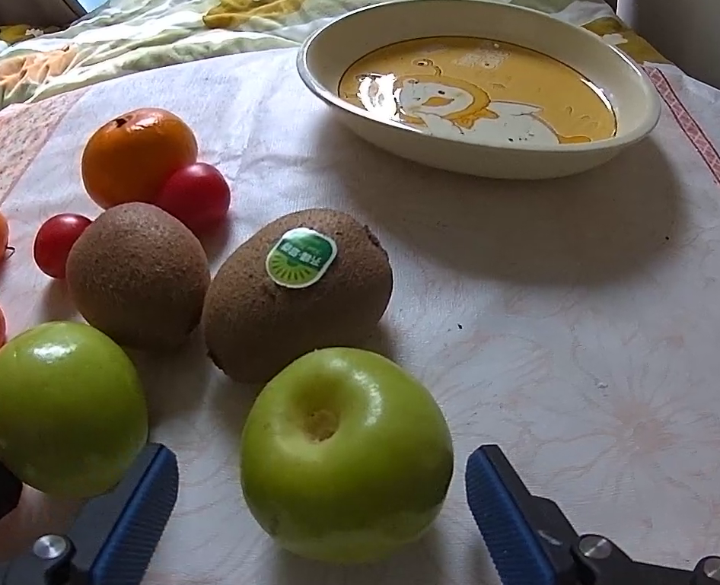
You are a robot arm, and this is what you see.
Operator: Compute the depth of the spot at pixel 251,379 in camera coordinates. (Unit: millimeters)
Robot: 139 millimeters
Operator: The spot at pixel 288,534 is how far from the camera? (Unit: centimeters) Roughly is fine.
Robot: 9 centimeters
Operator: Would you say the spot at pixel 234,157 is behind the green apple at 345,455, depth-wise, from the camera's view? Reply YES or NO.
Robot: YES
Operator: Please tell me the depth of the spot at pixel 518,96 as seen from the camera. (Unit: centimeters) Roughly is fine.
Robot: 24 centimeters
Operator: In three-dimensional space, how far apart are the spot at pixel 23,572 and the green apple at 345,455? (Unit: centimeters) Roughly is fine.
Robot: 7 centimeters
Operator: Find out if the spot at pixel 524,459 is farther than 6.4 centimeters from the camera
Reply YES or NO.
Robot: YES
